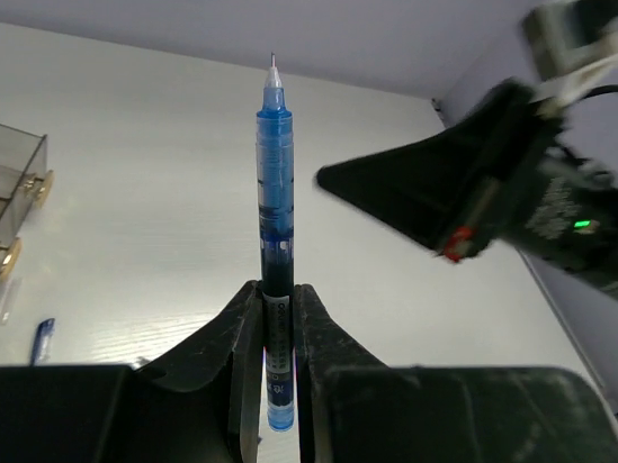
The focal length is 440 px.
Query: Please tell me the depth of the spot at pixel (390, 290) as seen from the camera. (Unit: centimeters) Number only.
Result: 59.7
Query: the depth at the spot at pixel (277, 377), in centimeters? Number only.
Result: 14.2
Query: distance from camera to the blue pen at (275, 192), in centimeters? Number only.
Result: 11.5
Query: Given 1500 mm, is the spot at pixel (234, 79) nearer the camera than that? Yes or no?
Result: yes
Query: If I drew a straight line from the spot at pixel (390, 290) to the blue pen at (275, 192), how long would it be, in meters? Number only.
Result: 0.504
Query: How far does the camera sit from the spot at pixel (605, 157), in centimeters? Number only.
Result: 73.6
